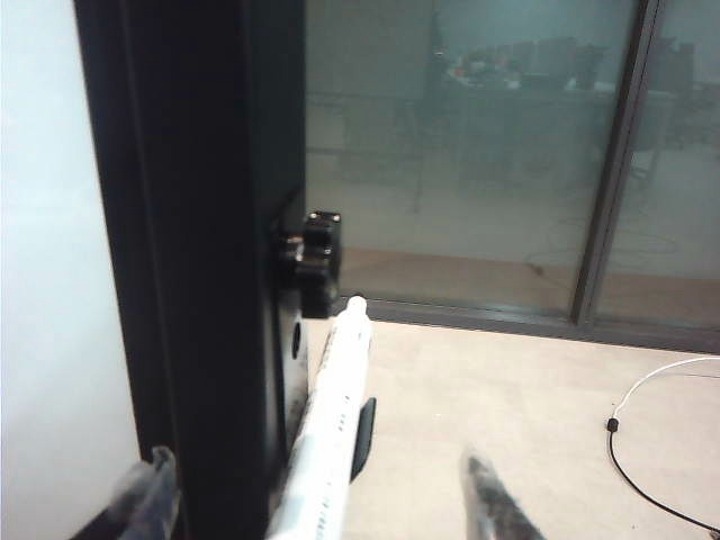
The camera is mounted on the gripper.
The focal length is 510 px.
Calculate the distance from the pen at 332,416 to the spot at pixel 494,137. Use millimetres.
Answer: Best guess: 1588 millimetres.
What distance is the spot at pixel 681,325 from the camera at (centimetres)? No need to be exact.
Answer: Maybe 185 centimetres.
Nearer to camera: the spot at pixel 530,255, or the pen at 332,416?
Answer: The pen at 332,416 is nearer.
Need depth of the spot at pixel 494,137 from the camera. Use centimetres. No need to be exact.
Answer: It's roughly 160 centimetres from the lens.
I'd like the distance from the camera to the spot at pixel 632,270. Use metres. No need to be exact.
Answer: I'd estimate 1.79 metres.
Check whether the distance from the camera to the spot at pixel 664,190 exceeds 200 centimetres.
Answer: no
